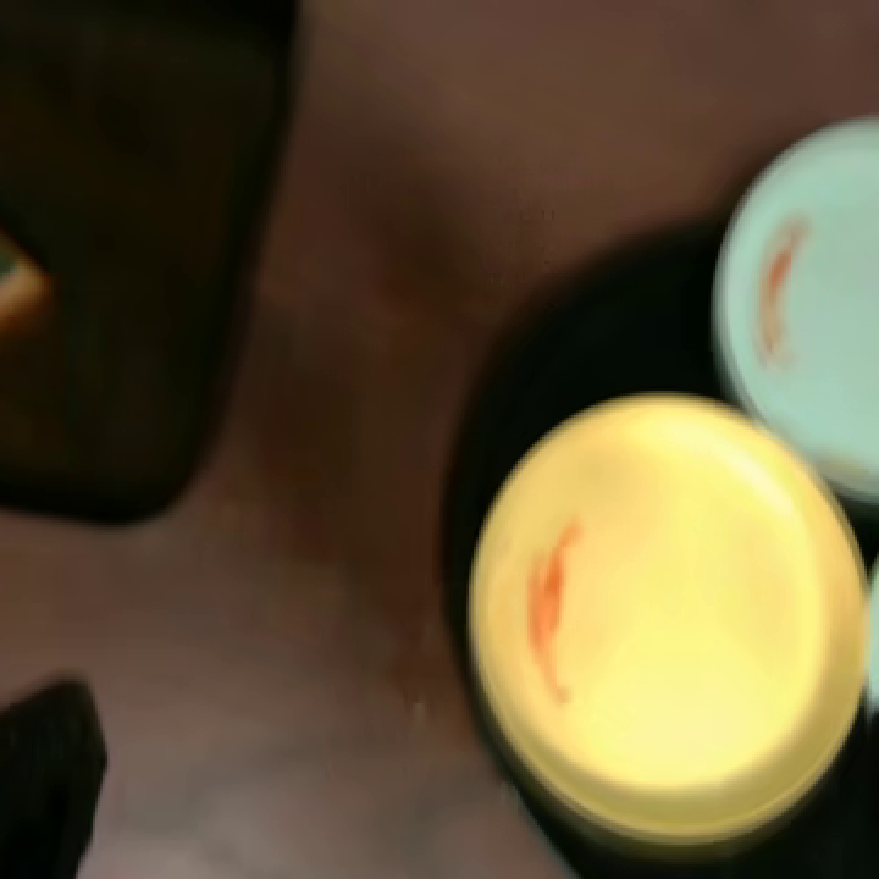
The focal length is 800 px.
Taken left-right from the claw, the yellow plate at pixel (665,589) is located 8 cm right.
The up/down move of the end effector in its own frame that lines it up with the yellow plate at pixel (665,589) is 15 cm down.
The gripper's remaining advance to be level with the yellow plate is 22 cm.
